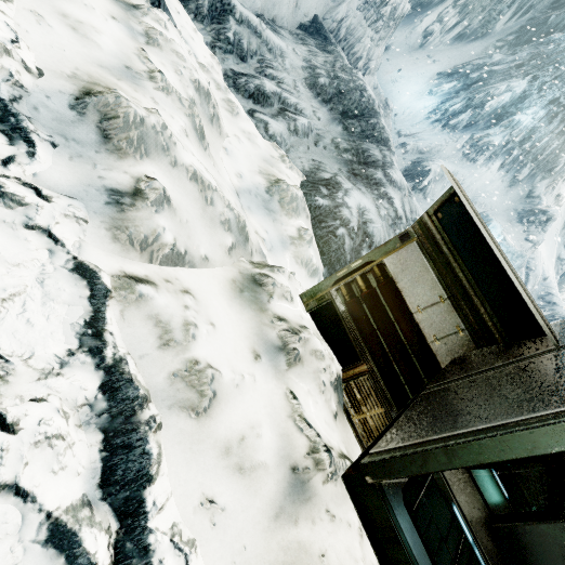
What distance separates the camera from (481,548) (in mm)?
3288

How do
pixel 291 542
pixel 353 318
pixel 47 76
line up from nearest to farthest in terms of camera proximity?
pixel 291 542 → pixel 47 76 → pixel 353 318

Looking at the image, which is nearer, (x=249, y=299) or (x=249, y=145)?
(x=249, y=299)

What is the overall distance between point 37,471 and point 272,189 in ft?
25.7

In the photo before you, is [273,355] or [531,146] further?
[531,146]

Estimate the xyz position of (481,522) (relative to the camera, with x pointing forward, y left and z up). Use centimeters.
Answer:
(354, -202, -245)

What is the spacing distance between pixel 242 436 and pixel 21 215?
136 inches

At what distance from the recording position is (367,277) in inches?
254

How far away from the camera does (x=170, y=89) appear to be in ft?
21.8

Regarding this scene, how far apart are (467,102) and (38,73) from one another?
30046 millimetres

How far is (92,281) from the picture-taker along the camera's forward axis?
12.2 ft

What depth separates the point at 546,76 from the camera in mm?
25913

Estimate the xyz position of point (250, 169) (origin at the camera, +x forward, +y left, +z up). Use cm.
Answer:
(925, 87, 299)

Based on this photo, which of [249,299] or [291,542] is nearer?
[291,542]

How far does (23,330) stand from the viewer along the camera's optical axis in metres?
2.99

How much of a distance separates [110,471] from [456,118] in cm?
3132

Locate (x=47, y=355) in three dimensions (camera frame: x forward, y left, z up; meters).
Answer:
(3.05, 2.16, -0.67)

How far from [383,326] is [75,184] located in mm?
5180

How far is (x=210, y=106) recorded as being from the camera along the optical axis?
8.44 m

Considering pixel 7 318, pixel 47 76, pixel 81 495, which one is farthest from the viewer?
pixel 47 76

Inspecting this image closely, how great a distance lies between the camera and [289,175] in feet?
35.3

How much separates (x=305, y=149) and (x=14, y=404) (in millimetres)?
11680

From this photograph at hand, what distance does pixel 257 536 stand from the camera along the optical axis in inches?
146
